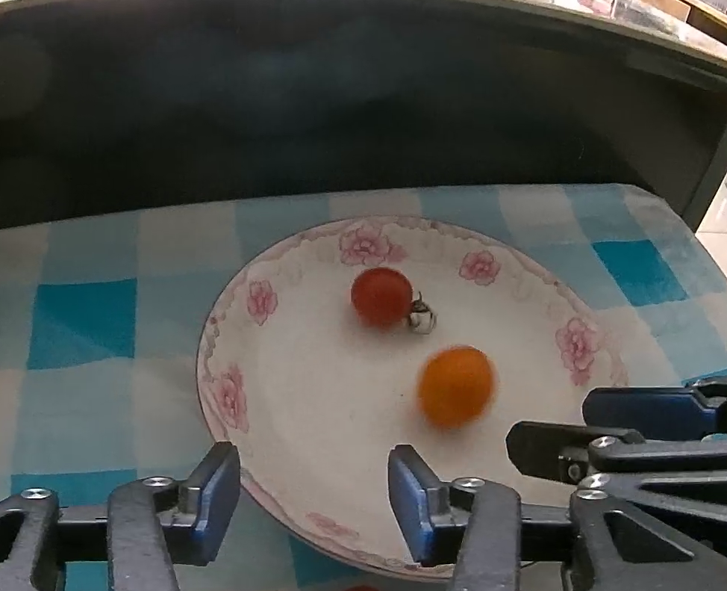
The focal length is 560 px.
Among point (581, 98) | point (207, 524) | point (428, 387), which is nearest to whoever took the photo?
point (207, 524)

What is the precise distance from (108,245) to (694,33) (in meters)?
0.460

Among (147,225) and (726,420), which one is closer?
(726,420)

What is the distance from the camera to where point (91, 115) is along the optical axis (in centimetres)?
25.3

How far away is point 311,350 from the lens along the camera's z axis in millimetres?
245

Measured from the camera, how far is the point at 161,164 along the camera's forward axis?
28.8cm

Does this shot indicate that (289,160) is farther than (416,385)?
Yes

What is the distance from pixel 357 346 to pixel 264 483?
0.088 m

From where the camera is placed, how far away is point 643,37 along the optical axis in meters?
0.282

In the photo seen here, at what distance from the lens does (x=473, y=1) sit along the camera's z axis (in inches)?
9.99

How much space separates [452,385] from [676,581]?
0.498 ft

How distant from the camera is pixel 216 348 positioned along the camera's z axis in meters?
0.213

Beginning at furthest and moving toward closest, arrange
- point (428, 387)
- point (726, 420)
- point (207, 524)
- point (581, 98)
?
point (581, 98)
point (428, 387)
point (726, 420)
point (207, 524)

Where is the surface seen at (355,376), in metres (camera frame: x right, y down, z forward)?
(-0.003, 0.035, 0.240)

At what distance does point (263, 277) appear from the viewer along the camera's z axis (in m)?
0.247

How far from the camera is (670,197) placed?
41.5cm

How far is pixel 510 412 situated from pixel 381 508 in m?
0.076

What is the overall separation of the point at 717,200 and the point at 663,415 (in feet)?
4.063

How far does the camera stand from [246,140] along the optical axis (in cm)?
29.2

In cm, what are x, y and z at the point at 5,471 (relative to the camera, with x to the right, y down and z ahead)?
(-14.5, 7.0, 18.5)

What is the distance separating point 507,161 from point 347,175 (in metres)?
0.107

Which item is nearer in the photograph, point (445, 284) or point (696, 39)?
point (445, 284)

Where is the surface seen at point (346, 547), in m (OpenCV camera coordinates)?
(-0.004, 0.079, 0.163)
